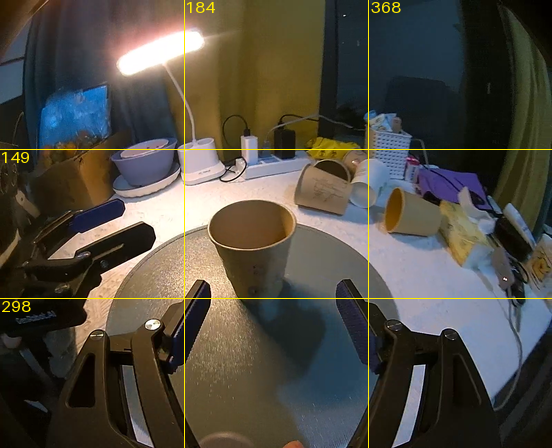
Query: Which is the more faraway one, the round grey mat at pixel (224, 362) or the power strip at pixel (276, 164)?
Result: the power strip
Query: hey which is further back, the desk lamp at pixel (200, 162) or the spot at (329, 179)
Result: the desk lamp at pixel (200, 162)
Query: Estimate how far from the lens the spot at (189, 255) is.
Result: 25.8 cm
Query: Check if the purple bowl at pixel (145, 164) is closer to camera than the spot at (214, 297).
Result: no
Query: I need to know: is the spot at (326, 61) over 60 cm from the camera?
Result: no
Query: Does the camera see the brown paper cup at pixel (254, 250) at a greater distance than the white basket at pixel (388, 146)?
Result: no
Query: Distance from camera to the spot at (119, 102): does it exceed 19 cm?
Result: yes
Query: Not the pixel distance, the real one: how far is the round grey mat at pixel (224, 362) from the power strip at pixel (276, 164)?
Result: 40.5 cm
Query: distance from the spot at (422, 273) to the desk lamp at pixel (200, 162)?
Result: 48.2 cm
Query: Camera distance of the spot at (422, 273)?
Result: 22.4 cm
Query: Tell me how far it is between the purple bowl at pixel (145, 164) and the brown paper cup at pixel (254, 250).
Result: 36.3 cm
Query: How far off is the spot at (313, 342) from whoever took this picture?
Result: 16.6 cm
